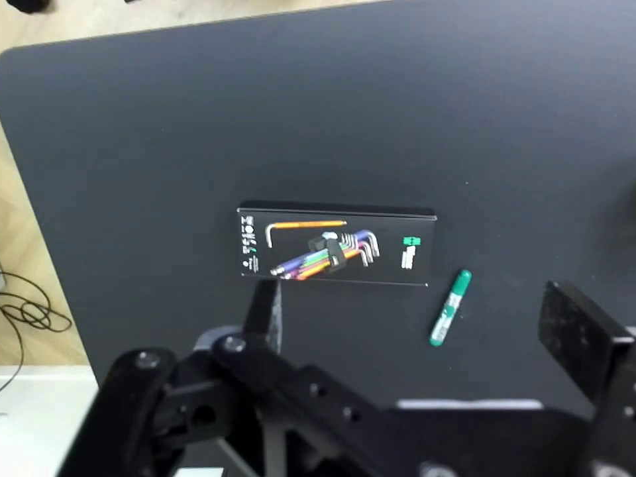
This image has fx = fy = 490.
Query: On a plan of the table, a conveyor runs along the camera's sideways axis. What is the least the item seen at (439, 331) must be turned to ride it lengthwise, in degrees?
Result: 74
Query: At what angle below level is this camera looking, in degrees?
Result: 65
